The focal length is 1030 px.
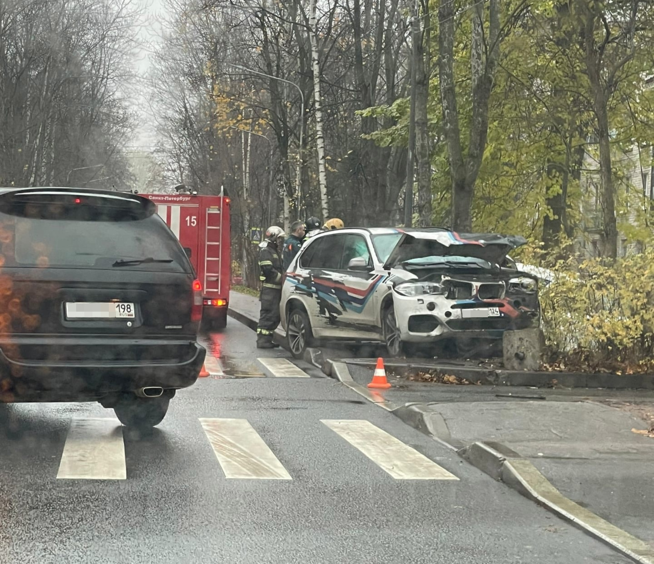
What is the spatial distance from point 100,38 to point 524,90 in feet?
106

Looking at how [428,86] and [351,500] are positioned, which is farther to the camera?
[428,86]

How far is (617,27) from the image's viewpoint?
2102 cm

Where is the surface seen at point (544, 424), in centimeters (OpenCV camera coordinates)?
(189, 124, 895)

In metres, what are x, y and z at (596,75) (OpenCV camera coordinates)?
(4.15, -3.18, 15.93)

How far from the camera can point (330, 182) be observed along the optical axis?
38.7 m

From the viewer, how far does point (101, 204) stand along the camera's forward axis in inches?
291

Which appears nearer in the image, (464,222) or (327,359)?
(327,359)

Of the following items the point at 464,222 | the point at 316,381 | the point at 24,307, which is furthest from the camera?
the point at 464,222

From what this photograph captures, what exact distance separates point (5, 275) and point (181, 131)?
5271 cm

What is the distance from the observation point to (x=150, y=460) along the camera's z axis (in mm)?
7105

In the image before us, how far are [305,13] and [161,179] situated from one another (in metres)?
42.8

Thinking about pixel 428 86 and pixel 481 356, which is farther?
pixel 428 86

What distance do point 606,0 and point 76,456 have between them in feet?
47.1

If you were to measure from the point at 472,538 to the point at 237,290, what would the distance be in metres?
34.2

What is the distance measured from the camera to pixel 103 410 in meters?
9.19

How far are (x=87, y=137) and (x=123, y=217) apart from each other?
165 ft

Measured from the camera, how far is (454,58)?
1034 inches

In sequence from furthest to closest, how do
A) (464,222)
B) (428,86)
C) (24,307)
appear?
(428,86) > (464,222) > (24,307)

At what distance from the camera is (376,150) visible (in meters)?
31.9

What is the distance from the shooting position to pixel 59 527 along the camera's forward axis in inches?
208

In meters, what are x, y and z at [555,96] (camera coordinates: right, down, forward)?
(5.32, -4.33, 24.03)

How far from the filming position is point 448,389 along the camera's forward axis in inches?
452
